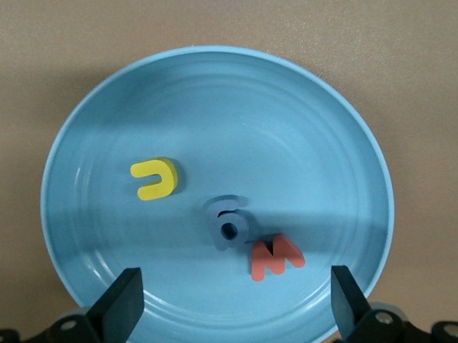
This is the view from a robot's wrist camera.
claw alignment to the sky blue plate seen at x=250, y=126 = right: 0.006 metres; up: 0.073 metres
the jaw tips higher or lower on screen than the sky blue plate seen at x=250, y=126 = lower
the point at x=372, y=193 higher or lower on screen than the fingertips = higher
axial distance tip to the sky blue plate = 0.032 metres
